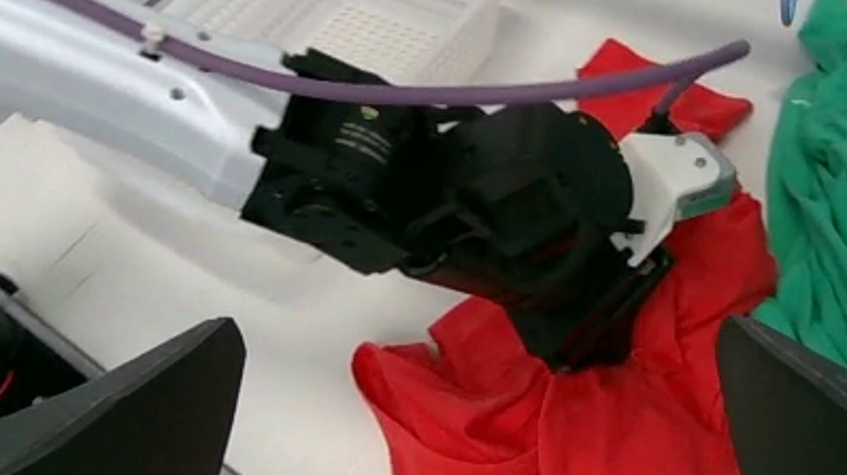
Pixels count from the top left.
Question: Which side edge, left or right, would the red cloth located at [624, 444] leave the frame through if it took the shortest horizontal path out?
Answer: Right.

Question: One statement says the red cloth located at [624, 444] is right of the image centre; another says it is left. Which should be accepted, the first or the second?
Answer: The first.

